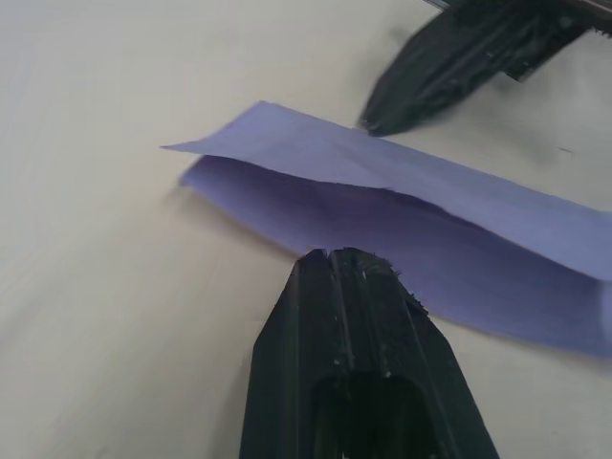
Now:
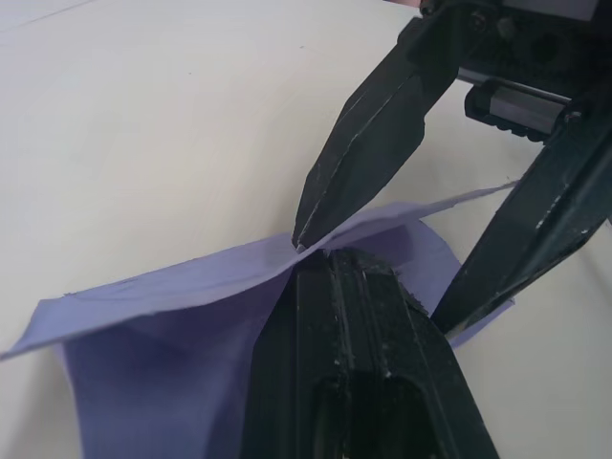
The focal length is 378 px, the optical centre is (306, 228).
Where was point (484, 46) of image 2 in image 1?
out of view
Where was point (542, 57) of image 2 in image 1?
moved
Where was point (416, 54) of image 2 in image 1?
moved
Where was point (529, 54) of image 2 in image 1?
moved
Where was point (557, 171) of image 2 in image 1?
on the gripper
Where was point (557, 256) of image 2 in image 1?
on the gripper
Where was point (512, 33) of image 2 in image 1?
out of view
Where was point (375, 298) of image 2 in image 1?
on the gripper
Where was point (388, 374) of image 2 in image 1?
on the gripper
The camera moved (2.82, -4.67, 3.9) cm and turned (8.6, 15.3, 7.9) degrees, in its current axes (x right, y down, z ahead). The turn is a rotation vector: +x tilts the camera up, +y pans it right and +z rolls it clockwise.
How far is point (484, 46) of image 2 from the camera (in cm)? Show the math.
In image 1: out of view, so can't triangulate
Estimated depth ≈ 10.3 cm
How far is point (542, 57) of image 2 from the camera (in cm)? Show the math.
In image 1: it moved, so can't triangulate
Estimated depth ≈ 9.4 cm
